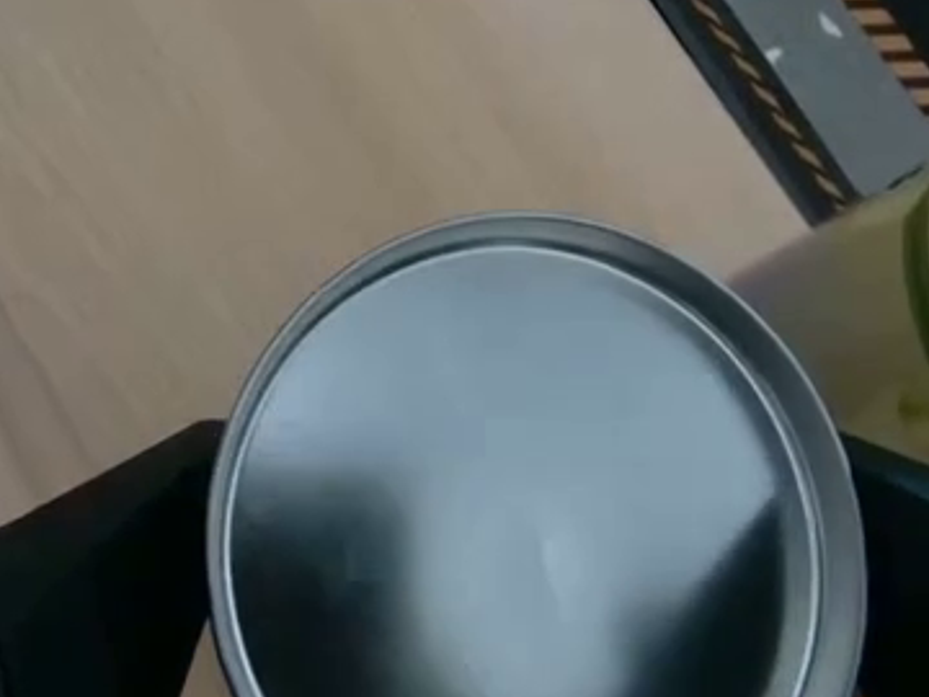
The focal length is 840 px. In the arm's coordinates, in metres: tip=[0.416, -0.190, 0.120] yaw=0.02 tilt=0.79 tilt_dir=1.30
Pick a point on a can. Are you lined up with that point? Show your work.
Can: pixel (535, 496)
Spot straight below the gripper: (520, 447)
Error right in the picture ≈ -0.006 m
Error up in the picture ≈ -0.010 m
Picture right, in the arm's axes = (cos(yaw), sin(yaw)) = (cos(0.02), sin(0.02)) = (1.000, 0.020)
Picture up, in the arm's axes = (-sin(yaw), cos(yaw)) = (-0.020, 1.000)
Move = error right * picture right + error up * picture up = -0.006 * (1.000, 0.020) + (-0.010) * (-0.020, 1.000) = (-0.006, -0.010) m
Target = tip + move = (0.416, -0.190) + (-0.006, -0.010) = (0.410, -0.200) m
Distance to move = sqrt((-0.006)^2 + (-0.010)^2) = 0.012 m
Lined up (within 0.02 m)? 0.012 < 0.02, so yes
